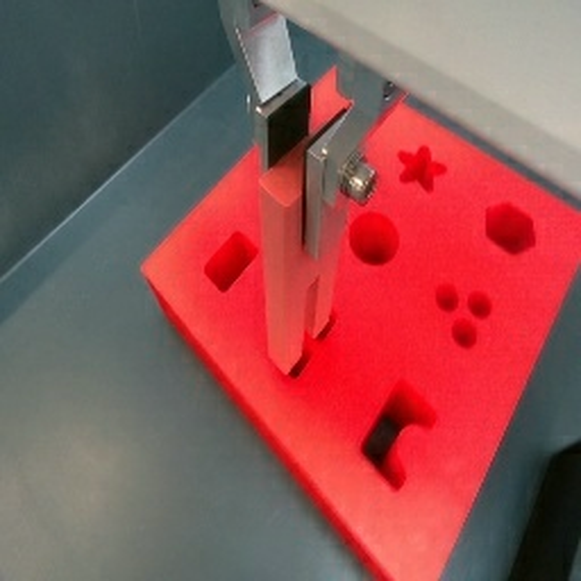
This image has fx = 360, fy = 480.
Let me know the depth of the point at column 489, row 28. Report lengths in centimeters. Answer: 6.2 cm
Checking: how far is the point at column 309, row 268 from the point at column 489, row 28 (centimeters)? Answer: 10.4 cm
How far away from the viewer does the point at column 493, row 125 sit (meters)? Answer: 0.065 m
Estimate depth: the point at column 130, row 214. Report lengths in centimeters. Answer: 33.8 cm
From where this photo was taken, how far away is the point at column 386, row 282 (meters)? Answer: 0.233 m
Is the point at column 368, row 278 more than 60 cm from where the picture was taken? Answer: No
